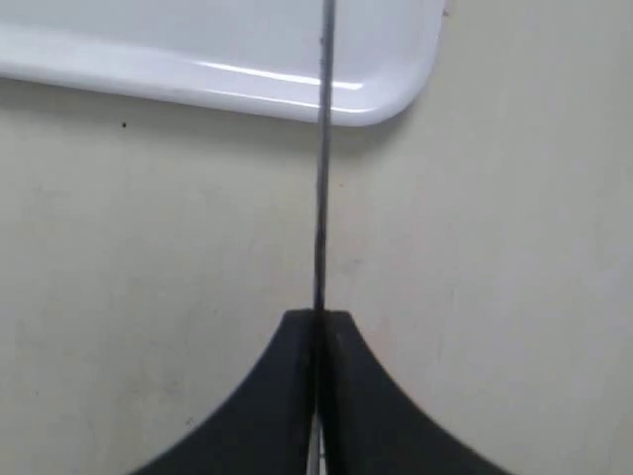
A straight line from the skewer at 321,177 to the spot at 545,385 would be fifteen centimetres long.
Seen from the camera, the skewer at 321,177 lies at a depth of twenty-one centimetres.
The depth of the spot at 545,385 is twenty-four centimetres.
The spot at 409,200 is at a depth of twenty-one centimetres.
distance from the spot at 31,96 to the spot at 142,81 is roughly five centimetres
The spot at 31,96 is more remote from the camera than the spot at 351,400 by eleven centimetres.
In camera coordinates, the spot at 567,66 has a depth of twenty-one centimetres.
